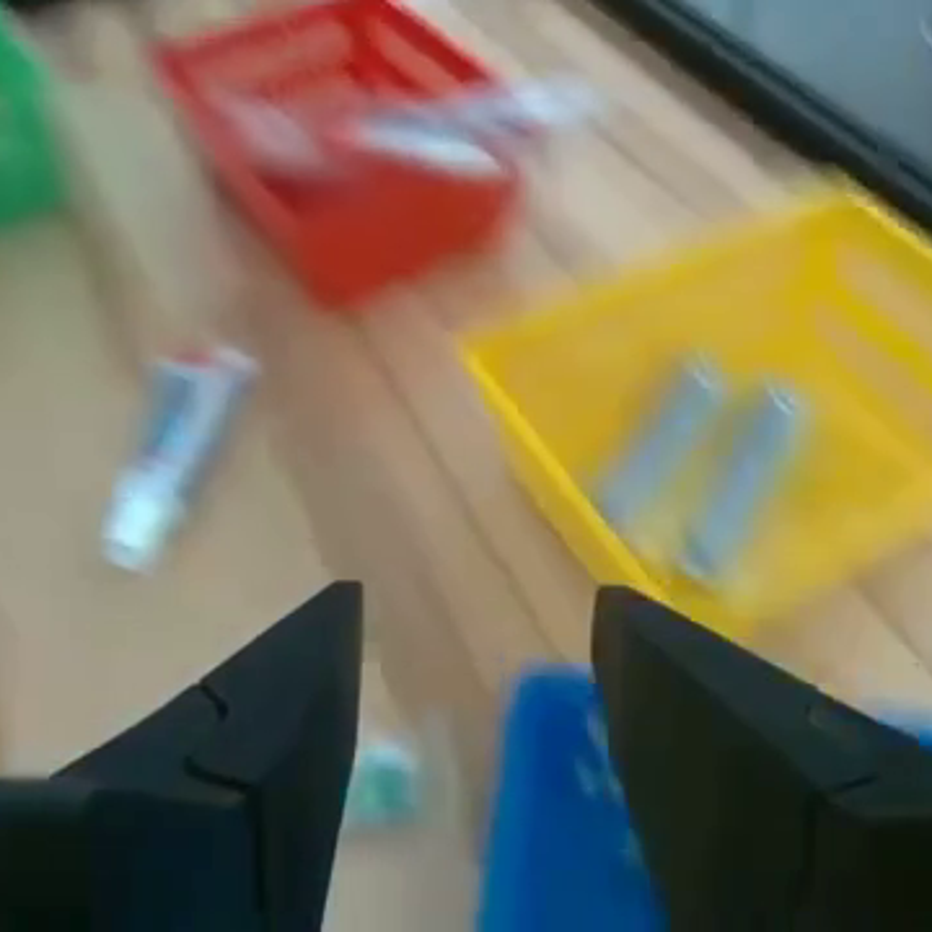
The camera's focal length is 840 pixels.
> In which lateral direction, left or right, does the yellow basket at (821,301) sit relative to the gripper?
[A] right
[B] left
A
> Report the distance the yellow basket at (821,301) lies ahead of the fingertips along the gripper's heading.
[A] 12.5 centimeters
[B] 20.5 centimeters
B
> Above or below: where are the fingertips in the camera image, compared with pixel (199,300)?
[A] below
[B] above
A
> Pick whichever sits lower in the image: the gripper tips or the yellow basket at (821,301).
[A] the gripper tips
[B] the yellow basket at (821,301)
A
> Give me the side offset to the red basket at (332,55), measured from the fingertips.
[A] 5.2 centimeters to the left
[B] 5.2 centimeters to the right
A
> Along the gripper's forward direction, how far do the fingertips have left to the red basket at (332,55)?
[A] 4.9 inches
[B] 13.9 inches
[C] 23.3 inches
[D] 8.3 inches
B
